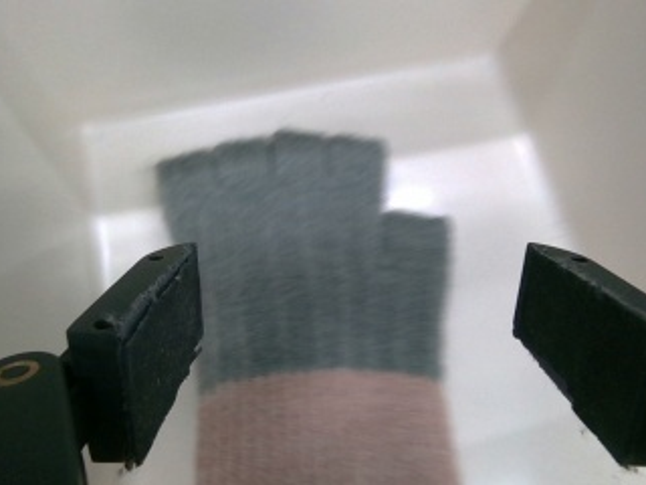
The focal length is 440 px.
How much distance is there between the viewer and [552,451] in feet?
0.588

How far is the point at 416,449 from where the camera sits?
174 millimetres

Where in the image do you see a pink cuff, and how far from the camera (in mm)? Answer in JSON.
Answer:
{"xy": [324, 429], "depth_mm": 174}

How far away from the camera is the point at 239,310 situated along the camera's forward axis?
0.186 metres

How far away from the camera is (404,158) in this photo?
0.210 m

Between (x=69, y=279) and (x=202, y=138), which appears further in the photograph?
(x=202, y=138)

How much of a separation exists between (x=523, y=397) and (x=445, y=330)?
0.042 m

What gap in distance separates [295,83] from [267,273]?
9.3 centimetres

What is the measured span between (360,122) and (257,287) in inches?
3.69

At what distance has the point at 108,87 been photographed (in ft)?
0.624

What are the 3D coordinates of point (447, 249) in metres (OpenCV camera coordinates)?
(0.056, 0.003, 0.199)

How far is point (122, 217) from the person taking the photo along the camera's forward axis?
19.4 cm

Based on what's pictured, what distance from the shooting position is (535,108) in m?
0.221

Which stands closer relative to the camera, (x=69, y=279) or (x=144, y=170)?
(x=69, y=279)

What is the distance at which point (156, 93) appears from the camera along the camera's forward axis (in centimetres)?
19.7

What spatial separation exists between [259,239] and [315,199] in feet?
0.104

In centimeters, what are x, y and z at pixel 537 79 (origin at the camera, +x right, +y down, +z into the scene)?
(11.0, -8.3, 22.3)
